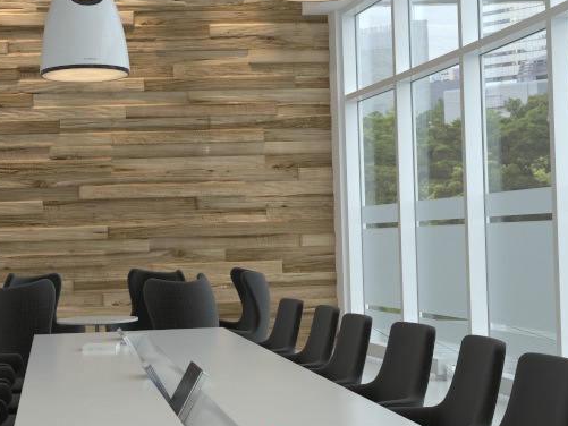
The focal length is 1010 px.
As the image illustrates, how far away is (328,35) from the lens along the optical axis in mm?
13113

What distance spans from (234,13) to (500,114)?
15.1 ft

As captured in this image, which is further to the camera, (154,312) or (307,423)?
(154,312)

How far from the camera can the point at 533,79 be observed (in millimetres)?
8918

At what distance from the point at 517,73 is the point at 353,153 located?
387 cm

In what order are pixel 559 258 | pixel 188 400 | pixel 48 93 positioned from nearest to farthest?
pixel 188 400, pixel 559 258, pixel 48 93

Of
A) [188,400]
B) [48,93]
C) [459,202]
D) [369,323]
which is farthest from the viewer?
[48,93]

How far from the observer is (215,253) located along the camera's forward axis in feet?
41.9

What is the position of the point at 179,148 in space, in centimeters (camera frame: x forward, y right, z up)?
(1270, -132, 81)

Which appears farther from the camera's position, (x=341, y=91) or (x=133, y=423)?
(x=341, y=91)

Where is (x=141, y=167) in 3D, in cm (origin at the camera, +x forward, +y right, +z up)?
(1263, -181, 58)

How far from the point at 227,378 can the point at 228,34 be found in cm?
840

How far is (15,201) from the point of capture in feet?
40.4

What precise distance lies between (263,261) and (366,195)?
1.54 metres

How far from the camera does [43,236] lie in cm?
1234

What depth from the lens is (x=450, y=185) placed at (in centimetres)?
1051

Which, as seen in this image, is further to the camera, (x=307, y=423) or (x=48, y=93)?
(x=48, y=93)

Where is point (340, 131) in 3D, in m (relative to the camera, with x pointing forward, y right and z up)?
(12.87, 0.70, 1.02)

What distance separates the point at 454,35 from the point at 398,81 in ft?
3.52

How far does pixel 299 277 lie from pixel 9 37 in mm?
4757

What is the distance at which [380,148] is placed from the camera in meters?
12.2

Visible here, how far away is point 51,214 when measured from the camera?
40.7 ft

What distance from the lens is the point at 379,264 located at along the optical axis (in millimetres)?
12323
